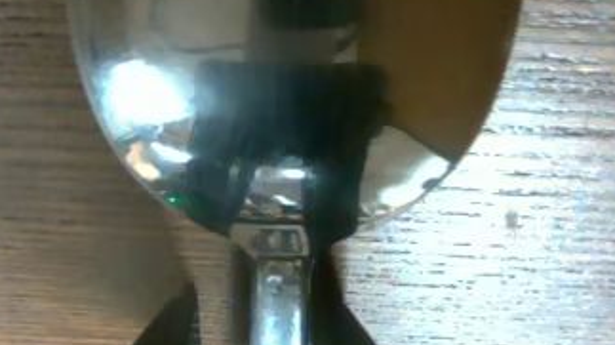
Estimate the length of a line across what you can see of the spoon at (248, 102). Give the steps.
Physical span: about 4.6 cm
Edge pixels: (92, 102), (490, 102)
Span in pixels = 490 - 92 = 398 px
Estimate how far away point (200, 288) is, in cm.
9.4
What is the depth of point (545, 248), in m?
0.09
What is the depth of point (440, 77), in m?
0.07
